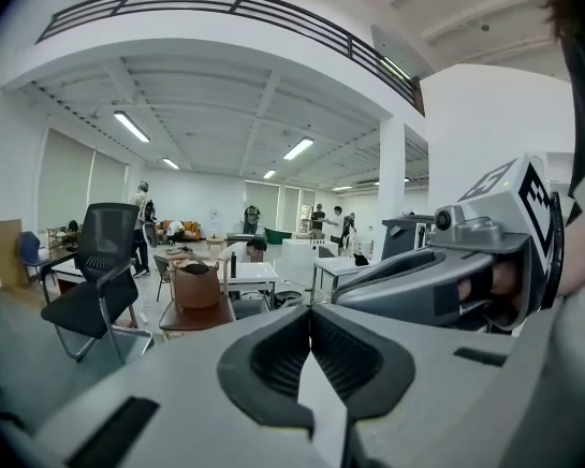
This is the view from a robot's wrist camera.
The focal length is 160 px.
Can you see whether the point at x=274, y=149 or the point at x=301, y=110 is farther from the camera?

The point at x=274, y=149.

Can you see whether the point at x=384, y=283 or the point at x=351, y=87 is farther from the camera?

The point at x=351, y=87.

Can you see whether the point at x=266, y=137 or the point at x=436, y=174 is farther from the camera?

The point at x=266, y=137.

For the log: distance between the point at x=351, y=87 and the point at x=266, y=137?

234 cm.

